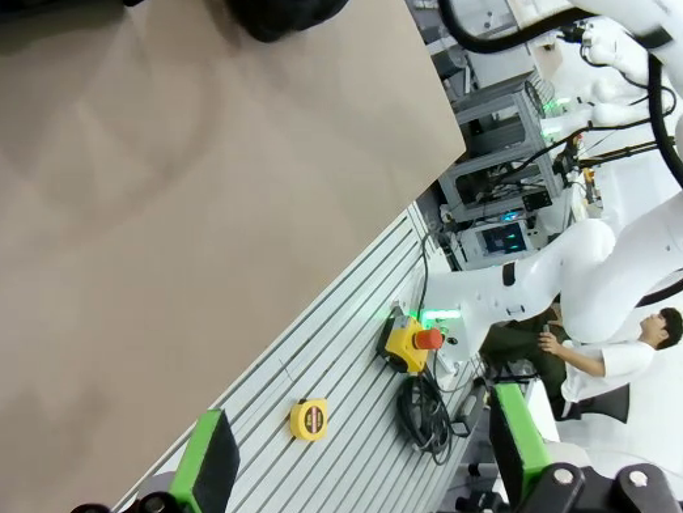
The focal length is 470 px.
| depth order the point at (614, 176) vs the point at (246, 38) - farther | the point at (614, 176) |
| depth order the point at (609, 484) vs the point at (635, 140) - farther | the point at (635, 140) |
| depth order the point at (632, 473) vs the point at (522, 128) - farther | the point at (522, 128) |
